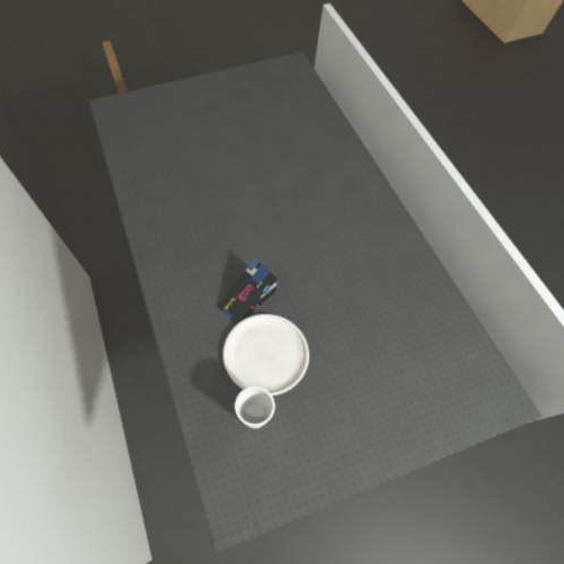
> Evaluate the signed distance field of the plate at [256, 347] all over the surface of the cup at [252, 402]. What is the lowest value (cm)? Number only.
1.3
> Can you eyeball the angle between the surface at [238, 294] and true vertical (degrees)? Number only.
62
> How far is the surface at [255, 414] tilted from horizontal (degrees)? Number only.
0
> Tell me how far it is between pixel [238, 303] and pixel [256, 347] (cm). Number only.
10.1
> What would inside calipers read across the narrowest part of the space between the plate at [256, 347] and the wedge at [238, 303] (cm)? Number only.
0.7
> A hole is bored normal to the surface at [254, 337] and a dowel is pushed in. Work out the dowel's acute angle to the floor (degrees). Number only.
90
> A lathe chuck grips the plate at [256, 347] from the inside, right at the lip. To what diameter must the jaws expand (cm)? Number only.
16.3
